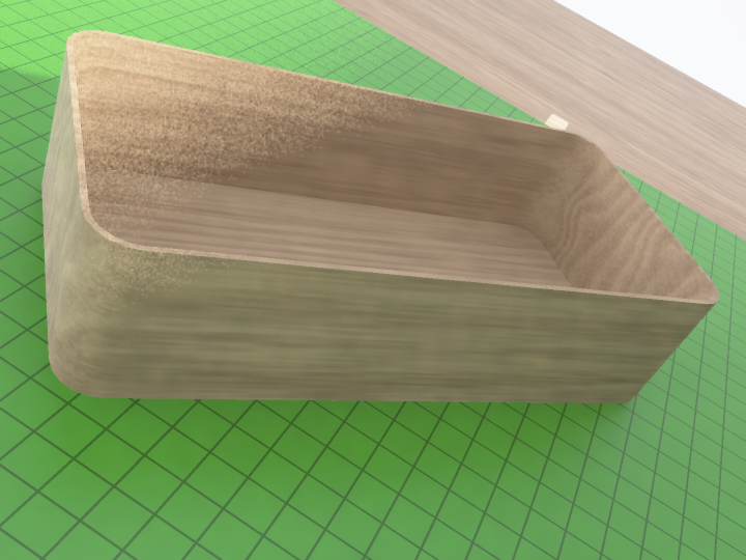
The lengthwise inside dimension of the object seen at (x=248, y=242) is 9.3 in.
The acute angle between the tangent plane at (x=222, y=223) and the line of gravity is 90 degrees.
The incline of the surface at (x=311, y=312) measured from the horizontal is 90 degrees.
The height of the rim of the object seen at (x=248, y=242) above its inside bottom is 2.2 in.
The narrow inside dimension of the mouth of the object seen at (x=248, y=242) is 4.5 in.
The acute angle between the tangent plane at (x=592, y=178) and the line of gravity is 0 degrees.
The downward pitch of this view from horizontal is 35 degrees.
